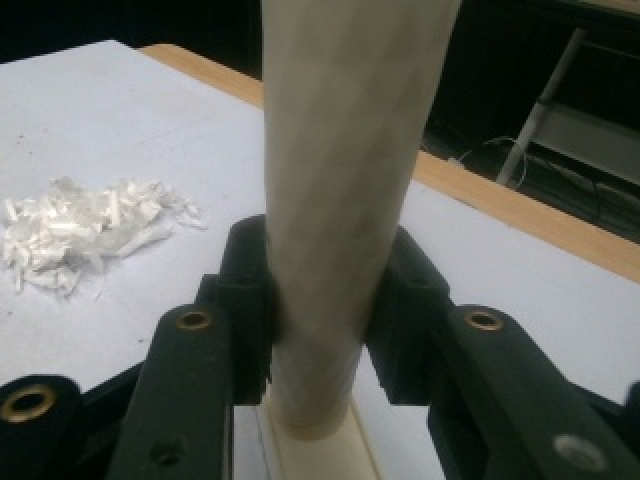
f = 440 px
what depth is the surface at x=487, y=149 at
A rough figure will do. About 173 centimetres.
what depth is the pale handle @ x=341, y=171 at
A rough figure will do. About 7 centimetres.
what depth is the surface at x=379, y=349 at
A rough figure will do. About 9 centimetres.
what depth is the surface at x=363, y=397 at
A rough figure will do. About 25 centimetres.
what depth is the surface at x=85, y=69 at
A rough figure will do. About 53 centimetres.
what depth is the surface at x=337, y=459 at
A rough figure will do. About 14 centimetres.
